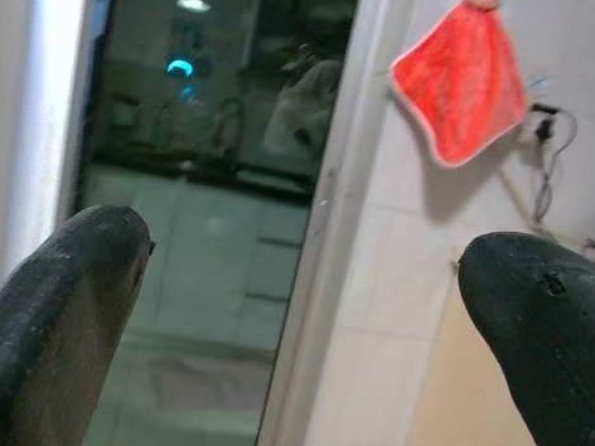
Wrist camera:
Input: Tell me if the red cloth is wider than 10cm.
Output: yep
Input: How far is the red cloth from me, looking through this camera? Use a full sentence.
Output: The depth at the red cloth is 91.6cm.
